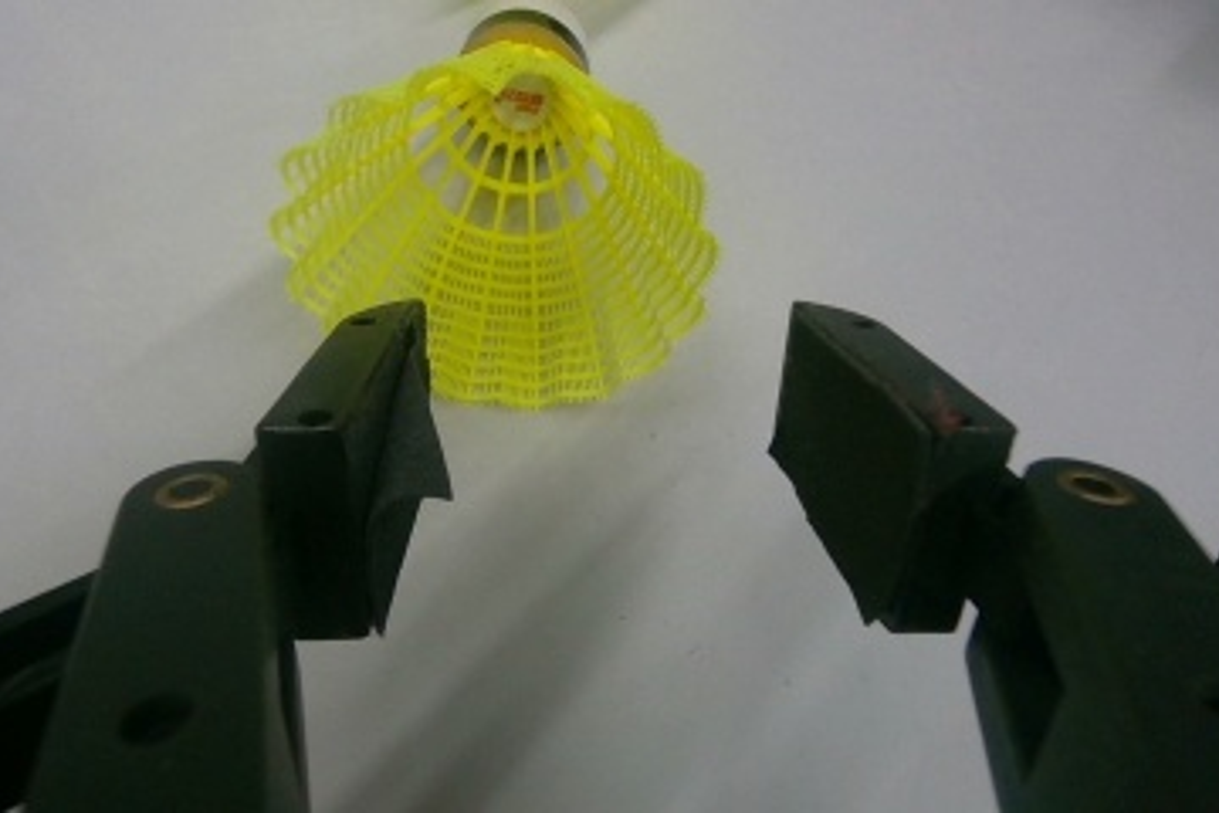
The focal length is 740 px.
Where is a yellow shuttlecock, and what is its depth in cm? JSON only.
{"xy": [496, 201], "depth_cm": 14.6}
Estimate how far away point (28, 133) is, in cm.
14.2
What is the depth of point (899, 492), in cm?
7.8
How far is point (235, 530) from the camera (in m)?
0.067
